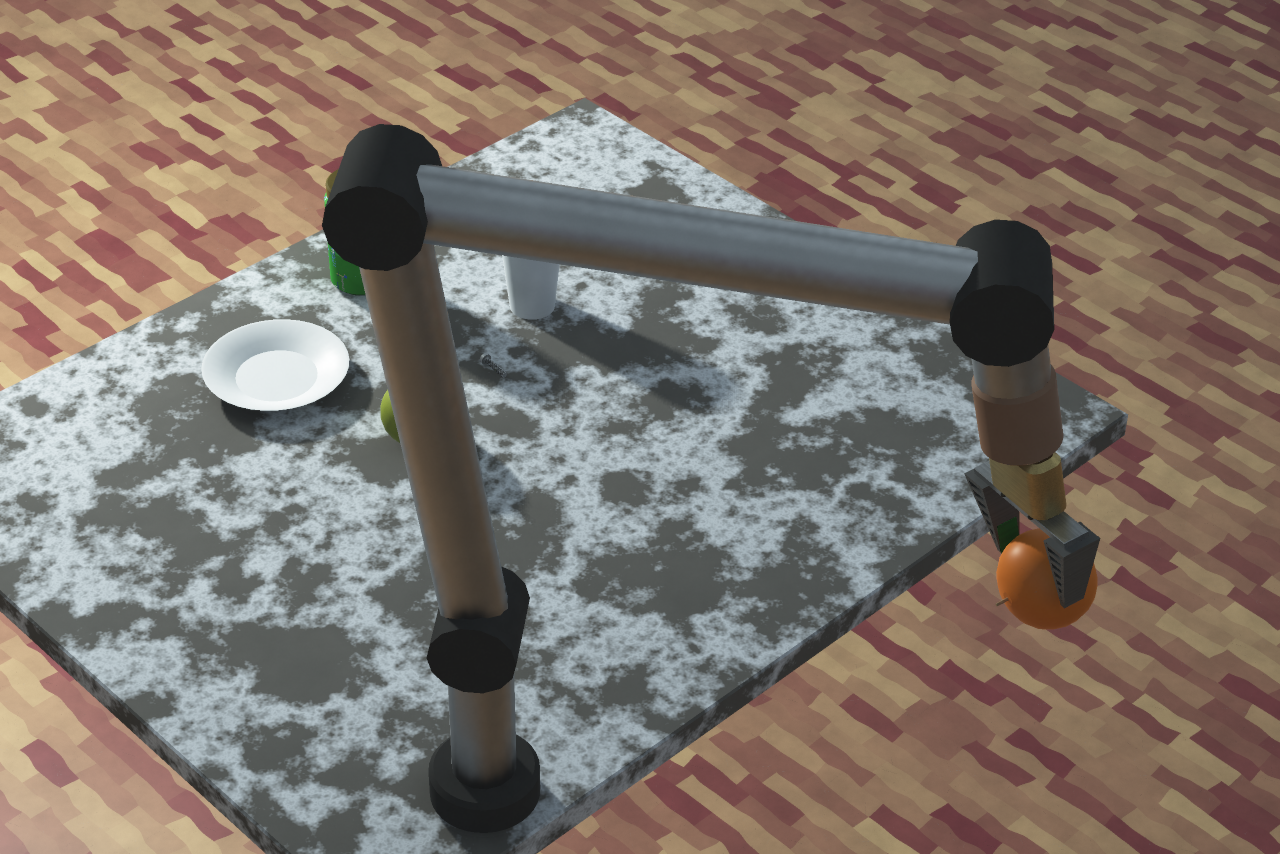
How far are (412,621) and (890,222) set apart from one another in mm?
2199

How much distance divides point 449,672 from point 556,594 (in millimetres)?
333

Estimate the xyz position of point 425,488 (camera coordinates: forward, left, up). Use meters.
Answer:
(1.836, 0.155, -0.044)

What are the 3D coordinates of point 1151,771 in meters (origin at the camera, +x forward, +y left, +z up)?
(3.327, -0.671, -0.452)

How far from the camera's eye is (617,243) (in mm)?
1682

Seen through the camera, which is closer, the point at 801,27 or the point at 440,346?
the point at 440,346

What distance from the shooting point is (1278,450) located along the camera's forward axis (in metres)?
3.832

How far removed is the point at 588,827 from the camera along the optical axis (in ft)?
10.628

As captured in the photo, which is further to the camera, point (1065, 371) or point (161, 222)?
point (161, 222)

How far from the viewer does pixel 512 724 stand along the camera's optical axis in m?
2.012

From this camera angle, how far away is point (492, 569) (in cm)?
189.9

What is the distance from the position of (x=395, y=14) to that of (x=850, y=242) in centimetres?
321.0

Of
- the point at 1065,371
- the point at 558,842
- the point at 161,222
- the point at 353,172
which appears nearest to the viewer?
the point at 353,172

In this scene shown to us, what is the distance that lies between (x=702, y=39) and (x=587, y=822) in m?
1.926

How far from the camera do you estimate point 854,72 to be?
4638mm

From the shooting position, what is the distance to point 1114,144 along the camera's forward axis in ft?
14.657

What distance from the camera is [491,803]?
79.67 inches

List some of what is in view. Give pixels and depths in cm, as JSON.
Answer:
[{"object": "plate", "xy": [275, 365], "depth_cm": 249.8}]
